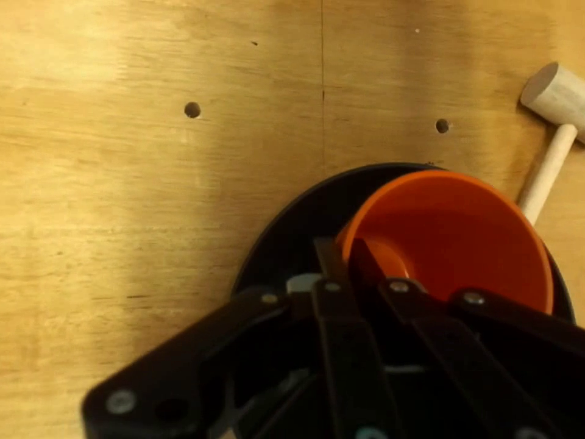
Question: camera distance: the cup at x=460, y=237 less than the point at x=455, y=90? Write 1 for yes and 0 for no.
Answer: 1

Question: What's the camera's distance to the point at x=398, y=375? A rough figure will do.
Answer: It's 10 centimetres away.

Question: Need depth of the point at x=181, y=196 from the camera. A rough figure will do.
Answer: 26 centimetres, roughly.

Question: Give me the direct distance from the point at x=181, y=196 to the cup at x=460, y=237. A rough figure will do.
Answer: I get 15 centimetres.

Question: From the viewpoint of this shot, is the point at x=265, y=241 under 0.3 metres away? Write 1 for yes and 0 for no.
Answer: 1

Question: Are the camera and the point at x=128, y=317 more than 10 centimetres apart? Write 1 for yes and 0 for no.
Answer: 1

